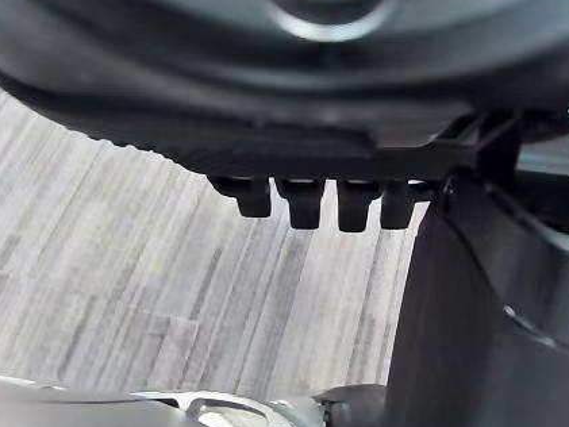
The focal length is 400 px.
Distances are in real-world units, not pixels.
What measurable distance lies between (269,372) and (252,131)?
522 millimetres

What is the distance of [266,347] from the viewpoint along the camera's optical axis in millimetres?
542

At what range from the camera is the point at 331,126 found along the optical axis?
56 mm

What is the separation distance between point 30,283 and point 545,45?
68.5cm

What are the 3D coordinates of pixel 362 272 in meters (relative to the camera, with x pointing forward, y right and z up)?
(0.568, 0.113, -0.085)

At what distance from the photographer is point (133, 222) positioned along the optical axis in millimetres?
623

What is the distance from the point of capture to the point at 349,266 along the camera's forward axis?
1.879 ft

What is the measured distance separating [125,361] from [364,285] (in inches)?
13.29

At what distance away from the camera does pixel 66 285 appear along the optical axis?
0.596 m

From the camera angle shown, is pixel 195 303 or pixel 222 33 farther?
pixel 195 303

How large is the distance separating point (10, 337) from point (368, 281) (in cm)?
48.9

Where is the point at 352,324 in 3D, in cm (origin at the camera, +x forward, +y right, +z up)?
(54.3, 9.4, -15.6)

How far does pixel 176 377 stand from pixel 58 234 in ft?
0.887

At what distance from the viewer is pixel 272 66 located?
1.93 inches

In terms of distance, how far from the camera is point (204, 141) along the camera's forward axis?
0.211 ft

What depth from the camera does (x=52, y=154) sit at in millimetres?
672

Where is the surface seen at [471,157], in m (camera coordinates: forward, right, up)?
(0.059, 0.028, 0.009)

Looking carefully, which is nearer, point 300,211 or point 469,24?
point 469,24

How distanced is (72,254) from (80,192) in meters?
0.095

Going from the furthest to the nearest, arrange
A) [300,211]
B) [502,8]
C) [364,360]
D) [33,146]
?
[33,146] > [364,360] > [300,211] > [502,8]

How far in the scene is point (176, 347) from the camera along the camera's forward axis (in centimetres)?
55.3

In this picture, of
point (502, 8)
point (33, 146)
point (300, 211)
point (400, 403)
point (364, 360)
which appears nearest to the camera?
point (502, 8)

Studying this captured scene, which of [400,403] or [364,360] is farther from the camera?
[364,360]
